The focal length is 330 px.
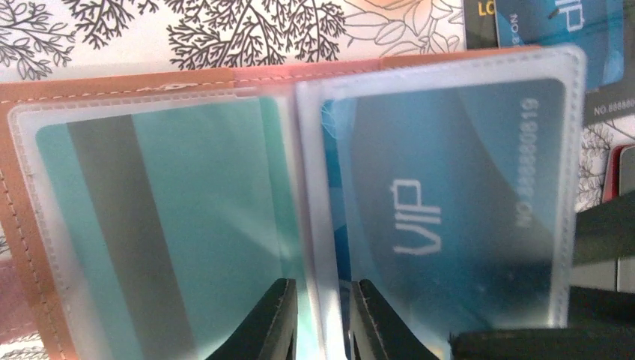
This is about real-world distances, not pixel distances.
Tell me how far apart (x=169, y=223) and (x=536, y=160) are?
0.089 meters

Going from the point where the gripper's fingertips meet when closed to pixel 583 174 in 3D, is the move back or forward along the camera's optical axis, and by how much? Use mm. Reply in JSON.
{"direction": "forward", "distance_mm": 34}

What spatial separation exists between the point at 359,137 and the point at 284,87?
0.97 inches

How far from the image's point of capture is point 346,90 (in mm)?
84

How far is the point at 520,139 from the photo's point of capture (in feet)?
0.220

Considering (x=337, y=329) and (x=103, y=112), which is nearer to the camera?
(x=103, y=112)

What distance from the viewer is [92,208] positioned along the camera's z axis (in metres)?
0.081

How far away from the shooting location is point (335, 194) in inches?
3.56

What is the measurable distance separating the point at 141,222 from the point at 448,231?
7.8 centimetres

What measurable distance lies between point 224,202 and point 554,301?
87 mm

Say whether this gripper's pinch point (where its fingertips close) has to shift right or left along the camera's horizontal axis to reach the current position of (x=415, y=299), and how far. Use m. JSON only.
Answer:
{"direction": "right", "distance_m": 0.025}

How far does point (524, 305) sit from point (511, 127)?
0.045 m

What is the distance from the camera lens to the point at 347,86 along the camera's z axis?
0.083 m

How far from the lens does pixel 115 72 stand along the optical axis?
82 mm

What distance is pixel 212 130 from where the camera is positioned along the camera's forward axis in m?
0.085

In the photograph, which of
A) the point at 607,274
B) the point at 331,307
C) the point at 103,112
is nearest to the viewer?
the point at 103,112

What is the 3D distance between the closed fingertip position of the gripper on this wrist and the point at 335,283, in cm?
0.5

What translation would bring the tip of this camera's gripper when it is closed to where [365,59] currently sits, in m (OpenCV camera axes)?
(0.012, -0.070, 0.002)

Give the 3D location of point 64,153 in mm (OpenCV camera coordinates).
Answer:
(-62, -6, 78)

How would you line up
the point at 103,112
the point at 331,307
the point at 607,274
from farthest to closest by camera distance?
the point at 607,274 → the point at 331,307 → the point at 103,112

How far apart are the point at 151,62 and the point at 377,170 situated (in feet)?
0.212

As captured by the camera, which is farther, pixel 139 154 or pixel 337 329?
pixel 337 329

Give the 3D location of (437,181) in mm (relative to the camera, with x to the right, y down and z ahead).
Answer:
(28, 1, 77)

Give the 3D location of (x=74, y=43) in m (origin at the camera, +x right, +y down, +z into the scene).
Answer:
(-0.060, -0.033, 0.078)

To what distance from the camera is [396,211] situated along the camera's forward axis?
0.275 feet

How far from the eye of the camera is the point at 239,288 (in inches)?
3.69

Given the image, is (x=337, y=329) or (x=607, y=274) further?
(x=607, y=274)
